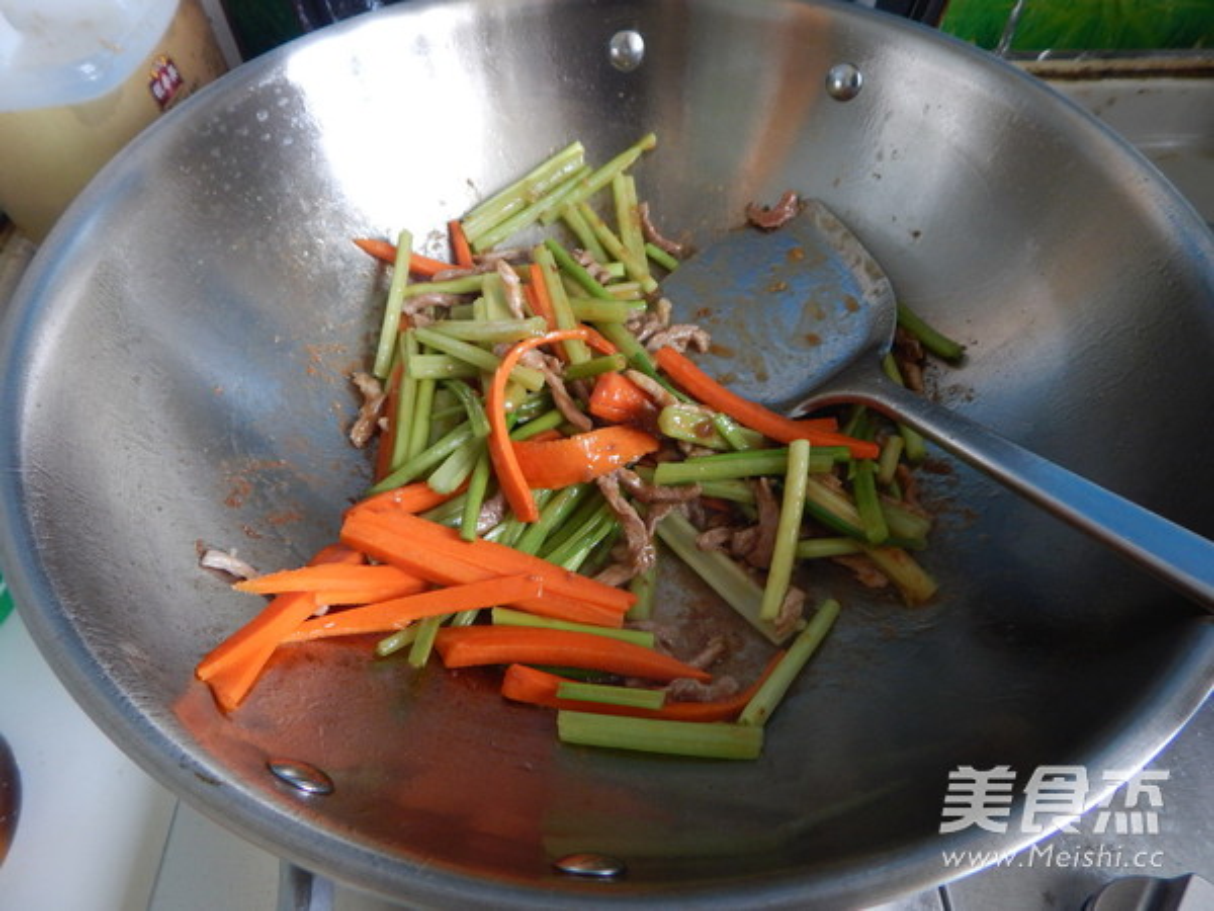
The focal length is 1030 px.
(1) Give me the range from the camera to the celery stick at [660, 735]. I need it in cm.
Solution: Around 22.8 centimetres
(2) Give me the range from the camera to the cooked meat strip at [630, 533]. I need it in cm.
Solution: Around 27.0 centimetres
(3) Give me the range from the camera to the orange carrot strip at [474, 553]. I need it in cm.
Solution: Around 25.5 centimetres
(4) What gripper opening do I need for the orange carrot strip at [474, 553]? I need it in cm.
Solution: Around 1.0 centimetres
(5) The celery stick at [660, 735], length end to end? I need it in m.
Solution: Around 0.045 metres
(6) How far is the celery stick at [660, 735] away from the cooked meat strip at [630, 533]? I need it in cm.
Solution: Around 5.9 centimetres
